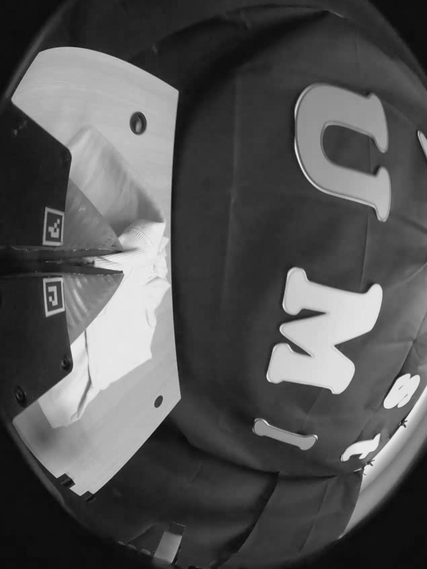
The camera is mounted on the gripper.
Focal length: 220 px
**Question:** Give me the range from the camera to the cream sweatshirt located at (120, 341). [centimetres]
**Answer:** 42.2

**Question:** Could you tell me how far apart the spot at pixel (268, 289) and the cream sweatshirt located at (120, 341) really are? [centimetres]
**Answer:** 39.9

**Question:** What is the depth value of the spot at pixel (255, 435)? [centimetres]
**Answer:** 69.8

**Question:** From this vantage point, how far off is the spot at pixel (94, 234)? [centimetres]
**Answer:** 9.6

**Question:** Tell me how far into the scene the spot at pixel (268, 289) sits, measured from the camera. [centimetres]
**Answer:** 48.4

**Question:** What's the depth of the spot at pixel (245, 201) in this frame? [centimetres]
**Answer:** 44.5

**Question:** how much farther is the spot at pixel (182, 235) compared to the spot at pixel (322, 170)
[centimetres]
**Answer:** 19.3

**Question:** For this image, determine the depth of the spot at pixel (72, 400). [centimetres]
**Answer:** 28.4

